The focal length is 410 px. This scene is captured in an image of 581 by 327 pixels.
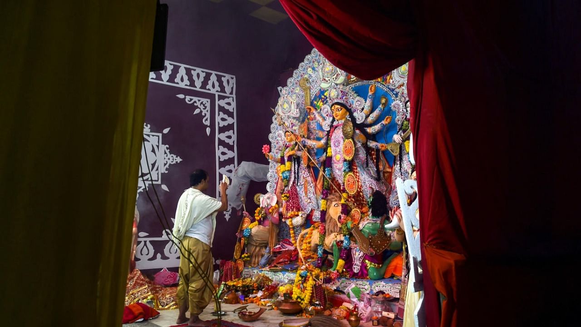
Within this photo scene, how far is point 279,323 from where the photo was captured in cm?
466

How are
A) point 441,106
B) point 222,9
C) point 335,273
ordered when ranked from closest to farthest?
point 441,106
point 335,273
point 222,9

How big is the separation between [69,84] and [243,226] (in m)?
6.06

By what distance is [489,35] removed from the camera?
2697mm

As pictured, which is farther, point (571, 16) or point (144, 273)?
point (144, 273)

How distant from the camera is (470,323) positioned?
2.30 metres

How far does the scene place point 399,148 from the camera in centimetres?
569

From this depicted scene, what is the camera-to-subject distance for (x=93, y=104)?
55.6 inches

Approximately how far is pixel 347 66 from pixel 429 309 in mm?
1657

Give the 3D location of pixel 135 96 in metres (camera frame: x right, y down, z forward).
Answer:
(-0.60, -0.26, 1.57)

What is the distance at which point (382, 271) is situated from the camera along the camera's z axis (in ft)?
17.2

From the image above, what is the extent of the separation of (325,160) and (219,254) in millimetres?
2769

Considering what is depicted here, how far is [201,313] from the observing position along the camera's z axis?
5.39m

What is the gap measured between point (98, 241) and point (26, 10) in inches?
30.7

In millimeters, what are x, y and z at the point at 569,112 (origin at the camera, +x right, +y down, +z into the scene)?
(1893, -347, 2777)

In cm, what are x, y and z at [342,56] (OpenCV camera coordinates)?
(34, -70, 268)

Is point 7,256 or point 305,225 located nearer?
point 7,256

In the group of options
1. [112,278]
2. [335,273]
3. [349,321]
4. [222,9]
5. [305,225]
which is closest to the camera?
[112,278]

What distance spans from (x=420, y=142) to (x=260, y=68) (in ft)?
20.2

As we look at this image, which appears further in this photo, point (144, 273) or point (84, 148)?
point (144, 273)

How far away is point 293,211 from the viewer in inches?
267

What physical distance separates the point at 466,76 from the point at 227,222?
234 inches

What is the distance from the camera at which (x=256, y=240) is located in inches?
276
